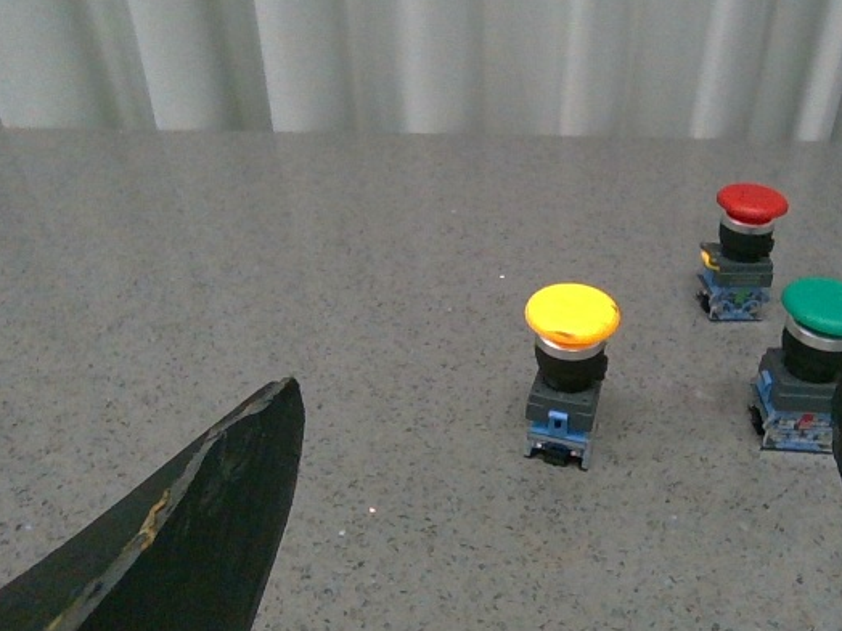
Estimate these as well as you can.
For a loop over y counting down from height-1 in top-left-origin pixel coordinates, which is reached first, the green button at x=828, y=305 or the red cap at x=752, y=204? Format: JSON
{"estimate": "the green button"}
To push the yellow cap at x=574, y=317 away from the green button at x=828, y=305, which side of the yellow cap at x=574, y=317 does my hand go on, left or right, from the camera's view? Format: JSON
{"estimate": "right"}
Exchanging the yellow cap at x=574, y=317 with the green button at x=828, y=305, does the green button at x=828, y=305 travel toward the image's left or right side? Format: JSON
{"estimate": "left"}
